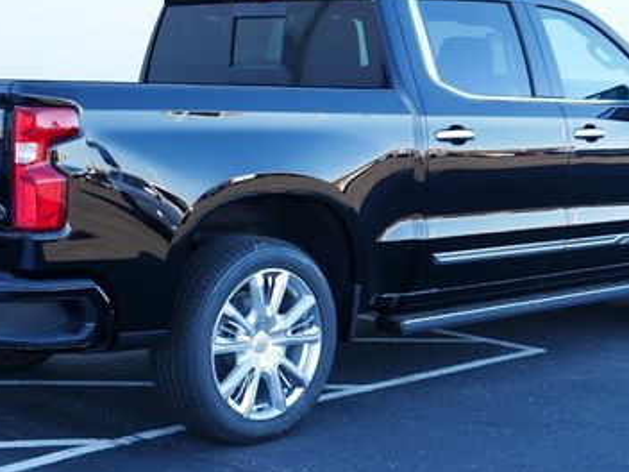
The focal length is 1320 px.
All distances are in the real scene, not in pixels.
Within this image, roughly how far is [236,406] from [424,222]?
130 centimetres

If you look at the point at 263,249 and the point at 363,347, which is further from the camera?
the point at 363,347

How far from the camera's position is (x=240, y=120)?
5.24m

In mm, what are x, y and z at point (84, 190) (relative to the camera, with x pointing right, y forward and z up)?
(-834, 4762, 165)

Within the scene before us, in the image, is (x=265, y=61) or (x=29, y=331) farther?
(x=265, y=61)

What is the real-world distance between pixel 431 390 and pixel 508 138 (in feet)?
4.15

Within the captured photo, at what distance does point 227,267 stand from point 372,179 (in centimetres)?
88

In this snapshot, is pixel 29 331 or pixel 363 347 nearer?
pixel 29 331

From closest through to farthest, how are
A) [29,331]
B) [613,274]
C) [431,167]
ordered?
[29,331] < [431,167] < [613,274]

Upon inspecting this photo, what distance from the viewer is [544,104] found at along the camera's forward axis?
6.58 m

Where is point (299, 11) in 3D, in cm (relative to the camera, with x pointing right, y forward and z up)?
(-7, 619, 106)

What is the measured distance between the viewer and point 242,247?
534 centimetres

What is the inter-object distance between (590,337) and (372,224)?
233 cm

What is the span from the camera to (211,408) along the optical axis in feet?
17.1

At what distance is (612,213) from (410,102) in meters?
1.64

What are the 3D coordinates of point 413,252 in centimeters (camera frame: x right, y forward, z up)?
(45, 601, -8)

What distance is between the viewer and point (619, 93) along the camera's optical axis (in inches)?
281

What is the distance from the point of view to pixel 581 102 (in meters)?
6.82

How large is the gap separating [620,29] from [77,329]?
1425 cm

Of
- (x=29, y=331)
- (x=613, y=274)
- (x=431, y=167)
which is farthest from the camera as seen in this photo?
(x=613, y=274)

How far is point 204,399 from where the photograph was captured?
5.18m

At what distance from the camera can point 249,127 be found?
5.26m

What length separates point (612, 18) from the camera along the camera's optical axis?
17668mm
